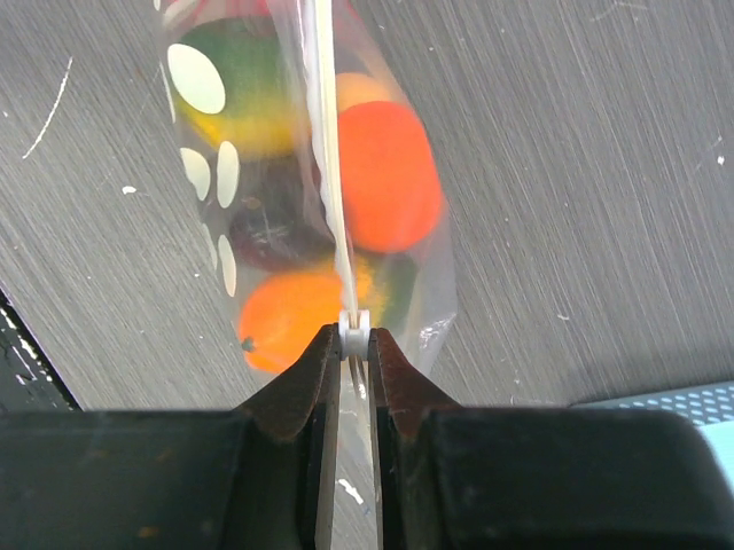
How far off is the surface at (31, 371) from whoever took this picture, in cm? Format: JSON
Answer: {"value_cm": 33.8}
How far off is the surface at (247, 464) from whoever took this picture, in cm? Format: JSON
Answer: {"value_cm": 3.9}
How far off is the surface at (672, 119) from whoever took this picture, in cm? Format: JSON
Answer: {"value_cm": 40.2}
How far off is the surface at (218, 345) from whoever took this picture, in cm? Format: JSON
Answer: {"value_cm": 36.0}
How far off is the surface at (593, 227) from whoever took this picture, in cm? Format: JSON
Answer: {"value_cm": 40.3}
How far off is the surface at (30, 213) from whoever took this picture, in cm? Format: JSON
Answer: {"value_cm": 32.3}
